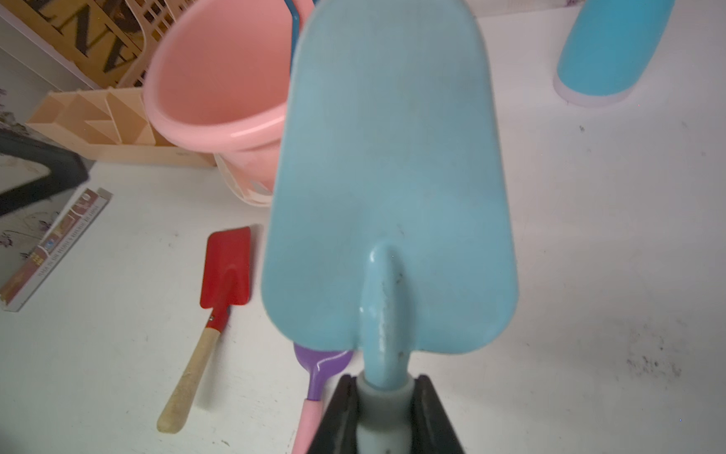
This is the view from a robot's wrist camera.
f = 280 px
Point (211, 304) — depth?
A: 9.1 inches
B: 13.6 inches
C: 20.2 inches
D: 30.1 inches
=> B
Point (472, 81) — depth?
A: 0.6 inches
B: 1.7 inches
C: 1.0 inches
D: 2.9 inches
=> D
Point (540, 400) — depth?
A: 0.8 inches
B: 1.8 inches
C: 3.9 inches
D: 8.5 inches
=> D
Point (660, 338) — depth?
A: 34.5 inches
B: 8.2 inches
C: 16.8 inches
D: 4.0 inches
=> B
Point (401, 363) — depth?
A: 0.3 inches
B: 0.7 inches
C: 1.4 inches
D: 3.0 inches
=> D
Point (207, 355) — depth?
A: 3.2 inches
B: 11.9 inches
C: 6.2 inches
=> B
What depth does the camera see point (336, 224) at?
A: 5.2 inches
B: 3.3 inches
C: 13.2 inches
D: 8.3 inches
=> B
